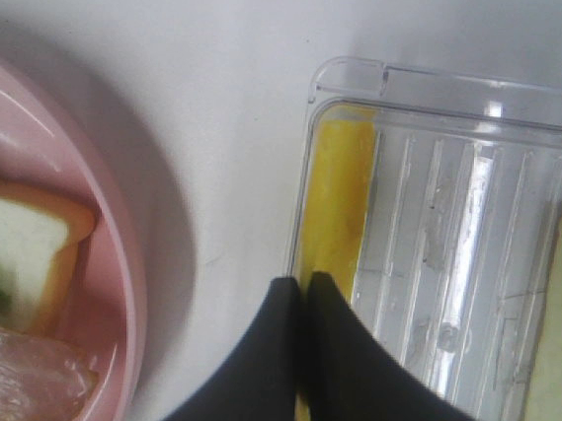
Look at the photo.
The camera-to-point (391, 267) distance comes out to 0.196 m.
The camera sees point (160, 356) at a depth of 0.211 m.
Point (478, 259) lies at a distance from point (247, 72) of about 0.115 m.
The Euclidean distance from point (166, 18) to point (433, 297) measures 0.148 m.
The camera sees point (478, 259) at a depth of 0.193 m.
